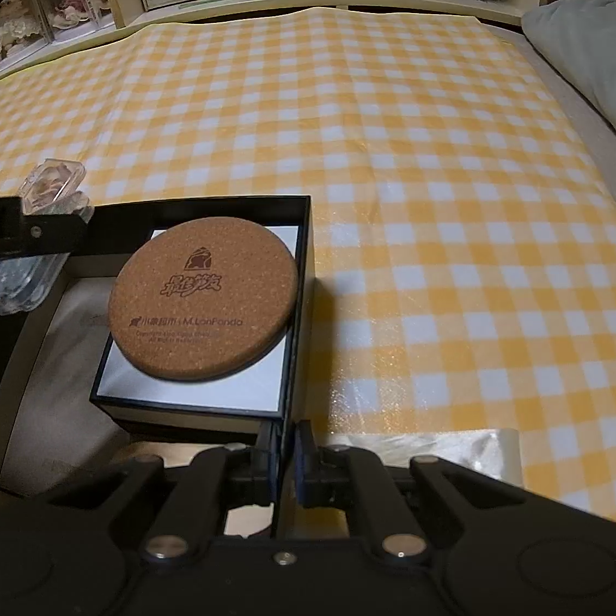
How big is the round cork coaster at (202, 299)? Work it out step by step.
Physical size: about 9.6 cm
Edge pixels: (116, 342), (291, 255)
Size in the image = sqrt((291 - 116)^2 + (342 - 255)^2) = 195 px
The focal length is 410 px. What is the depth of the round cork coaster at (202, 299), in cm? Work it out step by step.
Depth = focal length * physical size / size in the image = 410 * 9.6 / 195 = 20.2 cm
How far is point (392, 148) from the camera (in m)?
0.314
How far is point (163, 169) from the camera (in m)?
0.334
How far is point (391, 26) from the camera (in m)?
0.437
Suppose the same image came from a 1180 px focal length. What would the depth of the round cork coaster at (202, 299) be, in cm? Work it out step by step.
Depth = focal length * physical size / size in the image = 1180 * 9.6 / 195 = 58.1 cm
